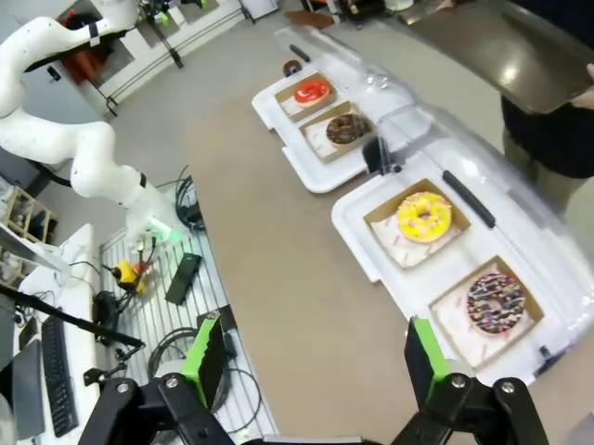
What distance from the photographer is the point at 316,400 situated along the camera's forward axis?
19.33 inches

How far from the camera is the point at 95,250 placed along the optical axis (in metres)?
1.082

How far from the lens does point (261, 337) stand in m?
0.582

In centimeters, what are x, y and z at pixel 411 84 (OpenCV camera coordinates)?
(75.3, -95.6, 200.6)

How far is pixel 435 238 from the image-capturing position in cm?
52.8

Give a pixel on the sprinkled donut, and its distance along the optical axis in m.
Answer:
(494,300), 0.432 m

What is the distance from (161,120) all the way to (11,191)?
1.704 meters

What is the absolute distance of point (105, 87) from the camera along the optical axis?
11.139 feet

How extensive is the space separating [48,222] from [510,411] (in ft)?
12.256

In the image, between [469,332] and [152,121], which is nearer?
[469,332]

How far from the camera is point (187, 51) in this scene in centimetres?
355.6

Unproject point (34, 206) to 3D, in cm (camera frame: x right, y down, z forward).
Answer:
(-271.4, -23.8, 272.7)

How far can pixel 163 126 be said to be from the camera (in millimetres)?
2791

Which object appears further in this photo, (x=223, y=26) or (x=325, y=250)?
(x=223, y=26)

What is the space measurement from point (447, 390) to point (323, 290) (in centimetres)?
49.8

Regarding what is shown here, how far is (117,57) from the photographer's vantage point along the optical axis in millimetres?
3228

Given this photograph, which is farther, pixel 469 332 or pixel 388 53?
pixel 388 53

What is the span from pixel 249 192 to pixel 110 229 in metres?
2.095
